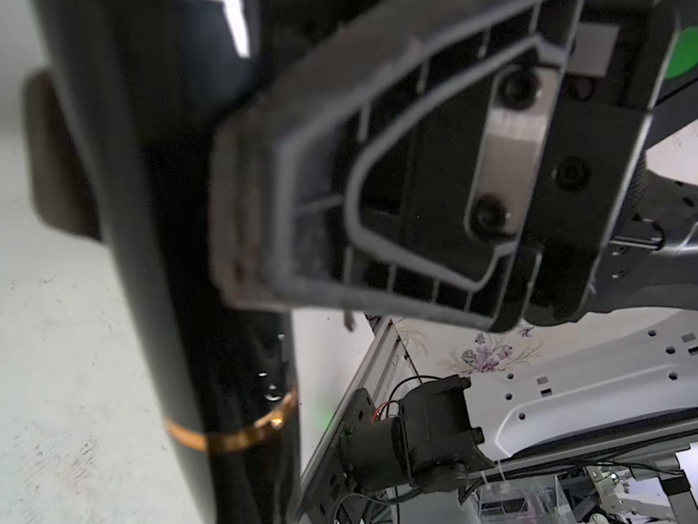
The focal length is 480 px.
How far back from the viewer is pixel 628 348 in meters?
0.39

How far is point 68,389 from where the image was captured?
26.0cm

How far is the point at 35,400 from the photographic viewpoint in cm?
24.2

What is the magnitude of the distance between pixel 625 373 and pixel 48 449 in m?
0.40

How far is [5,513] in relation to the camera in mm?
208

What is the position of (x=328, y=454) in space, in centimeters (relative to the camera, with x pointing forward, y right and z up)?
(46.1, -2.2, -18.0)

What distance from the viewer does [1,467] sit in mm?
214

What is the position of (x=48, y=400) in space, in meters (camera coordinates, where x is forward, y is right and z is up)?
(0.247, -0.165, -0.071)

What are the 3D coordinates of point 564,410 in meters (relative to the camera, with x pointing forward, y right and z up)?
(0.385, 0.171, -0.112)

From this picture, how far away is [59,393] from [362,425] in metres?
0.31

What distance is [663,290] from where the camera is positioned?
0.794 ft

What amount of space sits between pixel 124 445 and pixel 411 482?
269mm

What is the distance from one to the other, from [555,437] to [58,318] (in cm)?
37.6

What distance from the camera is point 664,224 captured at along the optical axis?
0.23 meters

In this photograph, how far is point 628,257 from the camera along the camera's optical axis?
0.717 feet

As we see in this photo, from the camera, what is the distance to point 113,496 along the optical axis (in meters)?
0.26
